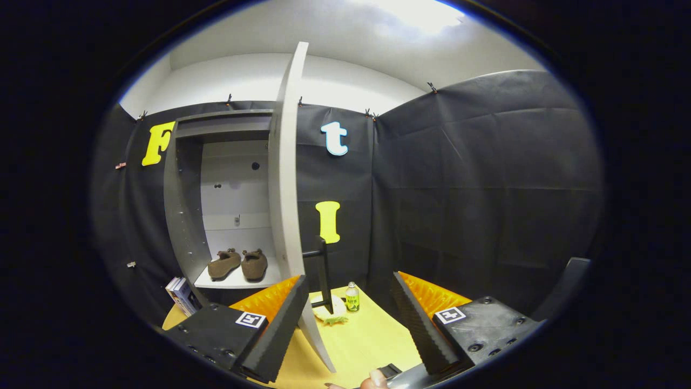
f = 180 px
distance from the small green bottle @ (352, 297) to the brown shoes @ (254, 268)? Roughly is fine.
0.42m
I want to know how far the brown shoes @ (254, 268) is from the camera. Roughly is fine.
0.48m
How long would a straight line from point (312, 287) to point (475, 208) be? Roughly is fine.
1.06m
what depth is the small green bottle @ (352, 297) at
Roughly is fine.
0.65m
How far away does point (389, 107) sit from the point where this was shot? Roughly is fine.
1.28m
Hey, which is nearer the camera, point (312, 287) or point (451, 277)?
point (451, 277)
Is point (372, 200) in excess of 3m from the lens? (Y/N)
N
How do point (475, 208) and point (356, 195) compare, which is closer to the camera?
point (475, 208)
